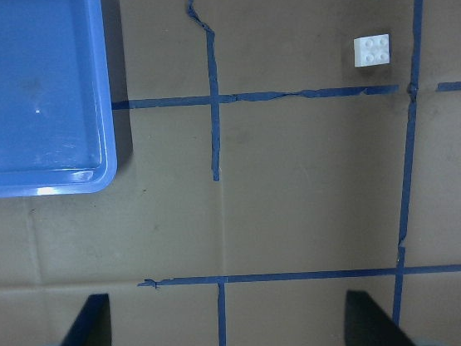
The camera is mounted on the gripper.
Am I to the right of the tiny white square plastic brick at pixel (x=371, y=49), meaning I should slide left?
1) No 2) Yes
1
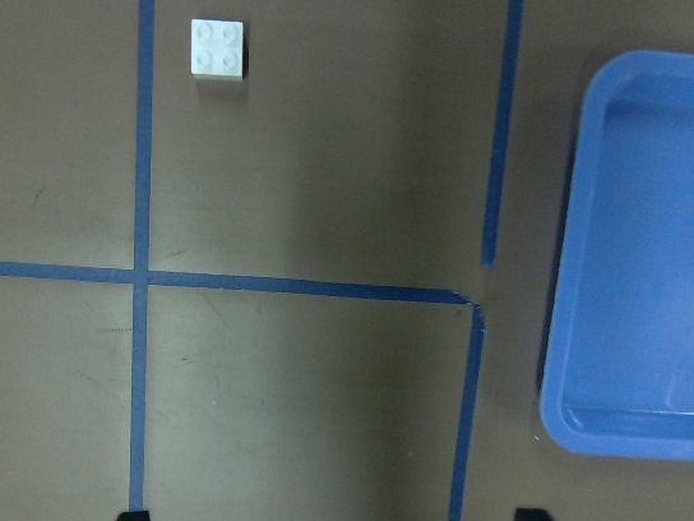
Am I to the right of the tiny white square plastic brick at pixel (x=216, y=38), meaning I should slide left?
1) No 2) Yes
2
